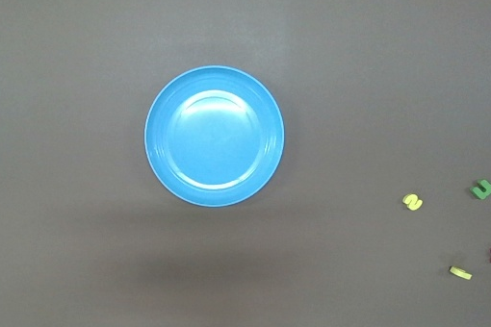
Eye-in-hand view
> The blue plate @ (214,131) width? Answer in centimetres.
~19.5 centimetres
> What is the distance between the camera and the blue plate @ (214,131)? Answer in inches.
~21.4 inches
